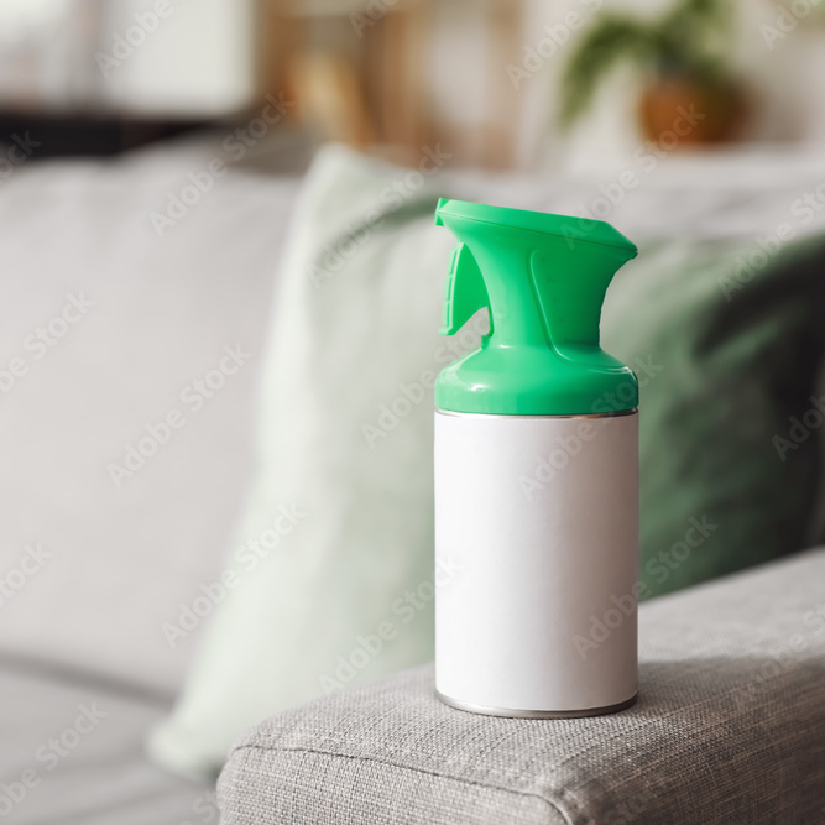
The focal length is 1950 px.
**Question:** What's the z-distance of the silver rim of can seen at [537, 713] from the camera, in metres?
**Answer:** 0.625 m

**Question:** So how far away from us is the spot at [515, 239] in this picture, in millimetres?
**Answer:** 628 mm

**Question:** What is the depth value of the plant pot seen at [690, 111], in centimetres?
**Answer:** 297.7 cm

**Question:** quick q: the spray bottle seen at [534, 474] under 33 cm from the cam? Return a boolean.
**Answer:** false

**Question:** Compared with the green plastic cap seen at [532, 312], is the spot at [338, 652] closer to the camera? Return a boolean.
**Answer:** false

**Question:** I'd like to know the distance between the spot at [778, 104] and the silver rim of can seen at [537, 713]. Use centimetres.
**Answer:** 267.9 cm

